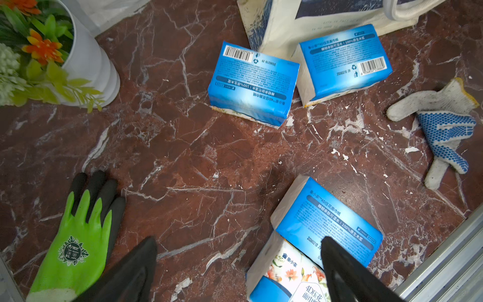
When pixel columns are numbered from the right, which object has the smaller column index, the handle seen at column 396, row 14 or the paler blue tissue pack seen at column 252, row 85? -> the handle
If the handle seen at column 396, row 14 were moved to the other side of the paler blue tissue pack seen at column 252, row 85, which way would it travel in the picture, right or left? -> left
